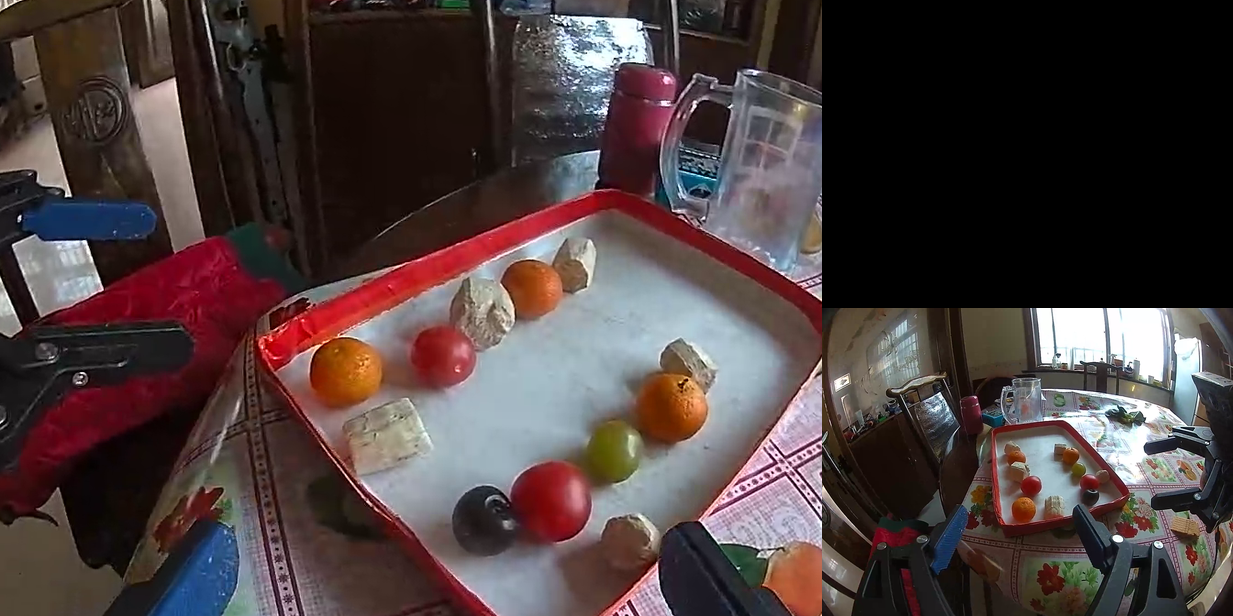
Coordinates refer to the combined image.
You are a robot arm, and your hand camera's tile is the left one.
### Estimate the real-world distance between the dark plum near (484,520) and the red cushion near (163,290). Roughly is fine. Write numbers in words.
twenty-five inches

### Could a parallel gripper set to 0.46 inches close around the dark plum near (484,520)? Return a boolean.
false

